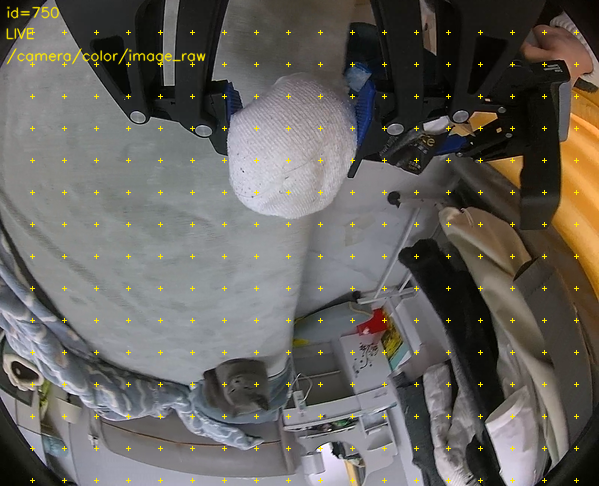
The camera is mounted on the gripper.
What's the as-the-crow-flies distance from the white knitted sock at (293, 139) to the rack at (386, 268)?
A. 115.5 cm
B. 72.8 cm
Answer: A
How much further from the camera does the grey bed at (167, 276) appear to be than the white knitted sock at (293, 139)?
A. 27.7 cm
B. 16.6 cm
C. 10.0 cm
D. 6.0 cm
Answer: B
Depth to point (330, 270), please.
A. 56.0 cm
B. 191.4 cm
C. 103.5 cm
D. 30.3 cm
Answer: C
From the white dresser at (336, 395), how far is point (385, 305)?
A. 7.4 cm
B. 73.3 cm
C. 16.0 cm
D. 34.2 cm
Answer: B
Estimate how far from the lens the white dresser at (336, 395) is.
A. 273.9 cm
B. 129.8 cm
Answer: B
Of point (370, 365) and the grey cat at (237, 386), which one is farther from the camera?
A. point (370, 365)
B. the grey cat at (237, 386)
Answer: A
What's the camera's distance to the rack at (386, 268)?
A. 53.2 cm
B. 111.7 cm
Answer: B
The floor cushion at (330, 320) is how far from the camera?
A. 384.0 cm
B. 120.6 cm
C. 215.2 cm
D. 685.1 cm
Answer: B
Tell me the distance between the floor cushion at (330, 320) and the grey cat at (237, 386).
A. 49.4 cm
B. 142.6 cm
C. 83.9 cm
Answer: C
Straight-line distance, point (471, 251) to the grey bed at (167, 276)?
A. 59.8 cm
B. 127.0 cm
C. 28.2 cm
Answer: A
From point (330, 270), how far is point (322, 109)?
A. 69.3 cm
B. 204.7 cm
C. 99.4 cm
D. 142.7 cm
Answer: C
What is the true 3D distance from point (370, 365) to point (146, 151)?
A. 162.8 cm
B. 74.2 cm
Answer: A
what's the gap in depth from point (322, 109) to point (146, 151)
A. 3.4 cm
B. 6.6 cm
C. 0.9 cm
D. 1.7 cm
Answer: B
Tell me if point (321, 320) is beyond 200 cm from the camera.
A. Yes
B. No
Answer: B
